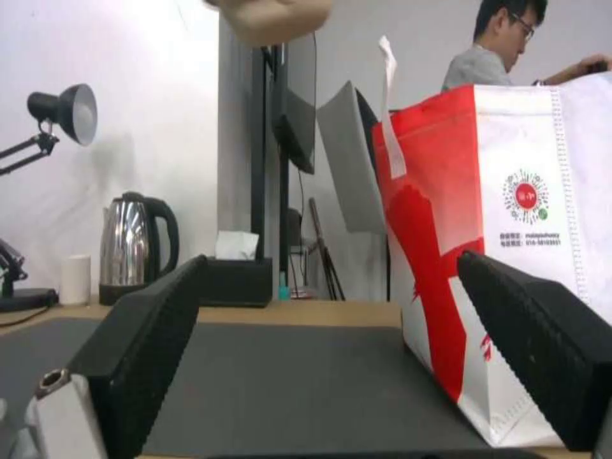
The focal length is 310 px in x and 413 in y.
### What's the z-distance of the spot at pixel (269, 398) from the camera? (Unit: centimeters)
40.7 cm.

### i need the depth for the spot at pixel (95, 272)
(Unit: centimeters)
100.6 cm.

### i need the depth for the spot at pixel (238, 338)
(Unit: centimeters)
62.0 cm.

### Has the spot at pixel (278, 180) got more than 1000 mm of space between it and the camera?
Yes.

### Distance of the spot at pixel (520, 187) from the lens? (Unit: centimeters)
32.7 cm.

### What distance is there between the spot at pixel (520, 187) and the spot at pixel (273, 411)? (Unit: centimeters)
33.4 cm.

